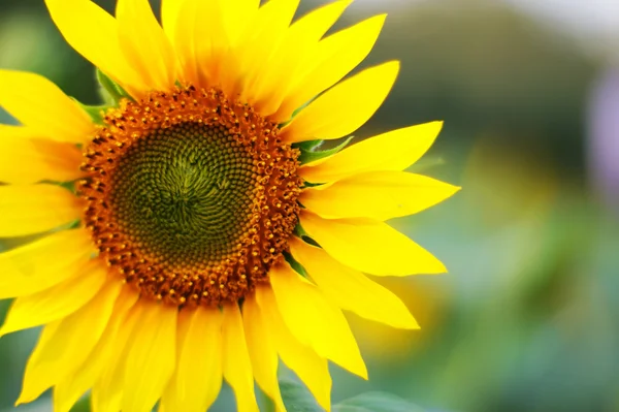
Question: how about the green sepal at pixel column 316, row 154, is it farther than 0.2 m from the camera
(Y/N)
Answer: Y

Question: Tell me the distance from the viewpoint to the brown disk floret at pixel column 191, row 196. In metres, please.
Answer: 0.46 m

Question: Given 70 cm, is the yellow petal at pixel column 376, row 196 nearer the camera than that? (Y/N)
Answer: Y

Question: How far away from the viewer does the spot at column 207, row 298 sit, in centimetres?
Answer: 47 cm

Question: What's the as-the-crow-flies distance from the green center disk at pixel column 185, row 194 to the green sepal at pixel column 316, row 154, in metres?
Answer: 0.05 m

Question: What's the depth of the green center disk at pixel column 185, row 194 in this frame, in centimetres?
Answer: 46 cm

